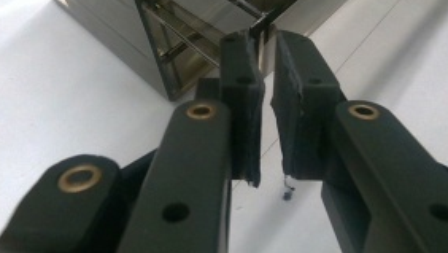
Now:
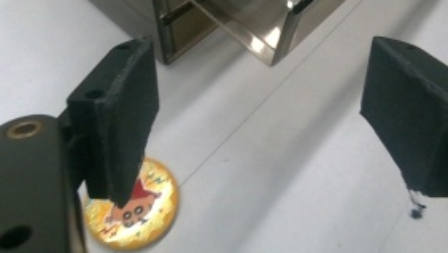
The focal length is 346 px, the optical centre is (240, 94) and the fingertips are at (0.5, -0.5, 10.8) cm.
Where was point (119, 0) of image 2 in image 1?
[120, 38]
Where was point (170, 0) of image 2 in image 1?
[170, 36]
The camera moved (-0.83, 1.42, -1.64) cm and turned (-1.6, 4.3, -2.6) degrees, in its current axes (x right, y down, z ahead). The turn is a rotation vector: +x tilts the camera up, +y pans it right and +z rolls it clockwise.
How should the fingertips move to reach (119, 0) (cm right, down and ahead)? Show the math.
Match in image 1: (120, 38)
Lens distortion: small
Corrected for the turn = (120, 38) rotated by (1.6, -4.3, 2.6) degrees = (92, 20)
Parallax in x = 92 - 119 = -27 px
Pixels from centre = 92 - 240 = -148 px
Depth = (focal length * move right - pixels from centre * move ahead) / parallax = (346 * (-0.83) - (-148) * (-1.64)) / (-27) = (-287.18 - 242.72) / (-27) = -529.9 / (-27) = 19.6 cm
Right of the camera = (x - centre x) * depth / focal length = (119 - 240) * 19.6 / 346 = -6.9 cm
Down from the camera = (y - centre y) * depth / focal length = (0 - 94) * 19.6 / 346 = -5.3 cm
From the fingertips = (right, down, depth) - fingertips = (-6.9, -5.3, 19.6) - (0.5, -0.5, 10.8) = (-7.4, -4.8, 8.8) cm
Is that point where the fingertips would close? no
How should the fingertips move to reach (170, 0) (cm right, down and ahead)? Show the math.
Match in image 1: (170, 36)
Lens distortion: small
Corrected for the turn = (170, 36) rotated by (1.6, -4.3, 2.6) degrees = (145, 21)
Parallax in x = 145 - 170 = -25 px
Pixels from centre = 145 - 240 = -95 px
Depth = (focal length * move right - pixels from centre * move ahead) / parallax = (346 * (-0.83) - (-95) * (-1.64)) / (-25) = (-287.18 - 155.8) / (-25) = -442.98 / (-25) = 17.7 cm
Right of the camera = (x - centre x) * depth / focal length = (170 - 240) * 17.7 / 346 = -3.6 cm
Down from the camera = (y - centre y) * depth / focal length = (0 - 94) * 17.7 / 346 = -4.8 cm
From the fingertips = (right, down, depth) - fingertips = (-3.6, -4.8, 17.7) - (0.5, -0.5, 10.8) = (-4.1, -4.3, 6.9) cm
Is that point where the fingertips would close? no
